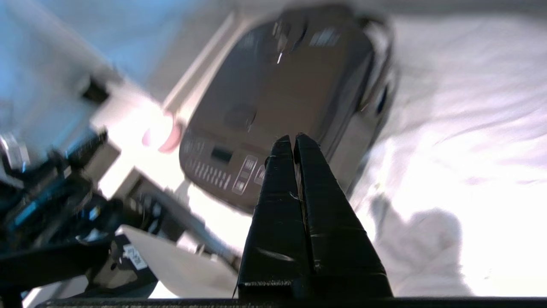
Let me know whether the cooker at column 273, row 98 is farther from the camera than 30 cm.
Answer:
yes
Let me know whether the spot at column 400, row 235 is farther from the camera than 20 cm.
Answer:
yes
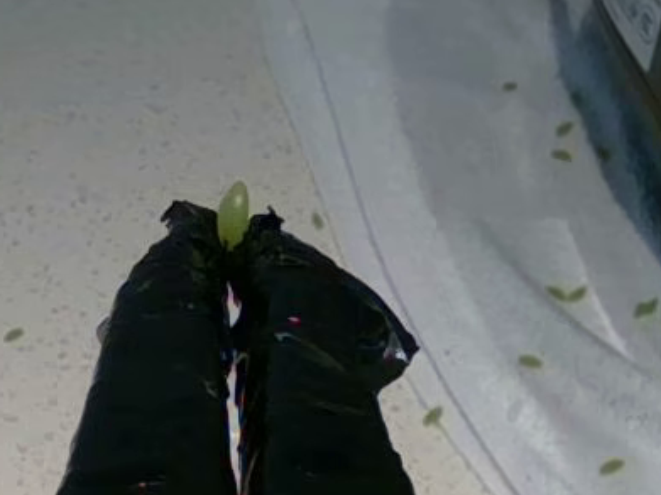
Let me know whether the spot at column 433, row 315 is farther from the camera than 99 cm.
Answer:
no
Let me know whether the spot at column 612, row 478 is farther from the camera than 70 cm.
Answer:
no
